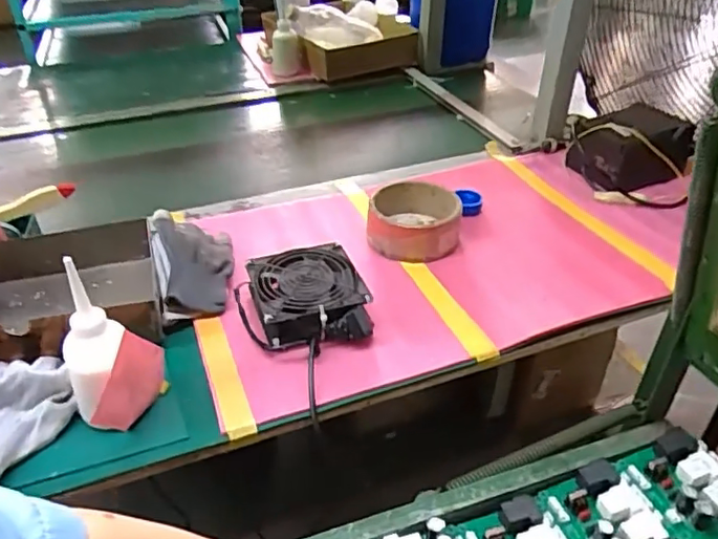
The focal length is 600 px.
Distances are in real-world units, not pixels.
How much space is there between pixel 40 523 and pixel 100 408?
0.278 m

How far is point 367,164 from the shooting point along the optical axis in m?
1.065

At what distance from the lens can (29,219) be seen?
74.0 cm

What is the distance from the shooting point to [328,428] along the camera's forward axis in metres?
1.514

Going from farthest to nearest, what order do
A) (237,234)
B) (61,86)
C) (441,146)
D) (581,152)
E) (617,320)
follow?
(61,86) > (441,146) > (581,152) > (237,234) > (617,320)

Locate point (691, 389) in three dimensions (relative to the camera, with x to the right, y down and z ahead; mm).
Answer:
(808, 292, 1487)

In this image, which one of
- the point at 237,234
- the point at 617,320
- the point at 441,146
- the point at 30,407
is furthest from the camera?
the point at 441,146

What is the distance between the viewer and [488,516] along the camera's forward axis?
574 mm

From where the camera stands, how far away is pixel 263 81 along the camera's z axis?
1.301 metres

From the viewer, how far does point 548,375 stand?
138.6 centimetres

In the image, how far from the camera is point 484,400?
141.6 cm

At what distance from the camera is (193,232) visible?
29.05 inches

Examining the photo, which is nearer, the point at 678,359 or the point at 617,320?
the point at 678,359

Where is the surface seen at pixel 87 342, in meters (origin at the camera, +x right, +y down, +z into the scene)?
(-0.241, 0.065, 0.531)

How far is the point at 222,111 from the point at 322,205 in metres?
0.448

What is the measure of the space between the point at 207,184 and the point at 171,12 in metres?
0.862

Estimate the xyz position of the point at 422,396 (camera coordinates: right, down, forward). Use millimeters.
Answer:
(152, 303, 1441)

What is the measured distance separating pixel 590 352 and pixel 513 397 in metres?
0.203

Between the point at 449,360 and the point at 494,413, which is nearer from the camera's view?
the point at 449,360

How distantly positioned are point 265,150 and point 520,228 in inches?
18.22

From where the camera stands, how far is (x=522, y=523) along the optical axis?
21.70 inches

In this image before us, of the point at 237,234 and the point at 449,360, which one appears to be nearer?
the point at 449,360

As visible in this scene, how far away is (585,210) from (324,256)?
17.16 inches
